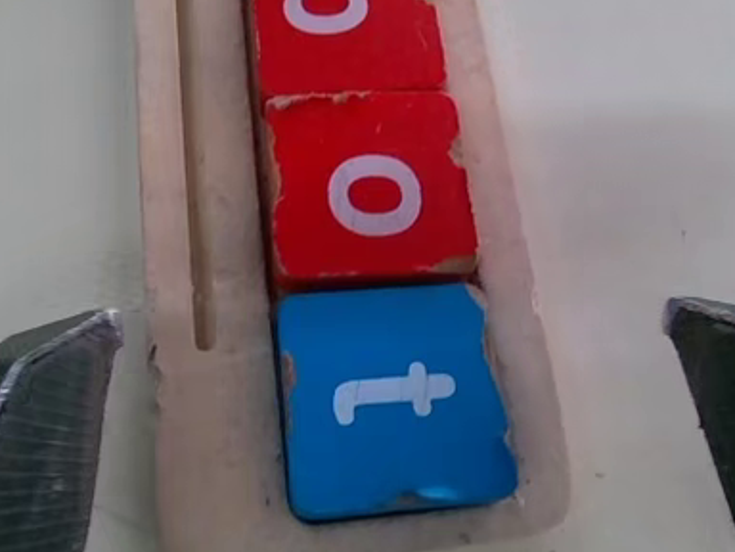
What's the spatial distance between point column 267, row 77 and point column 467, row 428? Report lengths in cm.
roughly 5.8 centimeters
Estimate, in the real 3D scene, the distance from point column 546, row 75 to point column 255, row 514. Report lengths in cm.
roughly 8.7 centimeters
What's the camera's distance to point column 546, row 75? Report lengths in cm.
roughly 13.2 centimeters
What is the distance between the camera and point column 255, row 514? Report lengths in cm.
roughly 10.1 centimeters
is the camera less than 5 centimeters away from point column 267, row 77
no
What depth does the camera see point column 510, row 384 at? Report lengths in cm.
roughly 11.1 centimeters
